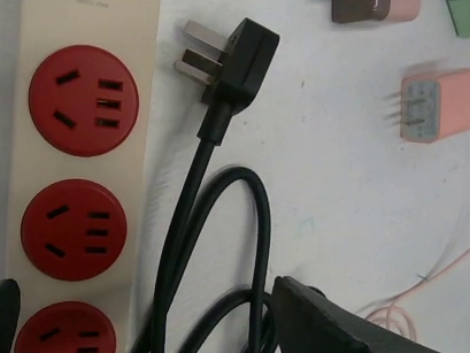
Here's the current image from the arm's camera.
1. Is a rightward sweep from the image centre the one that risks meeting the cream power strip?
no
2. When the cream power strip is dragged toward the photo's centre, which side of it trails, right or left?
left
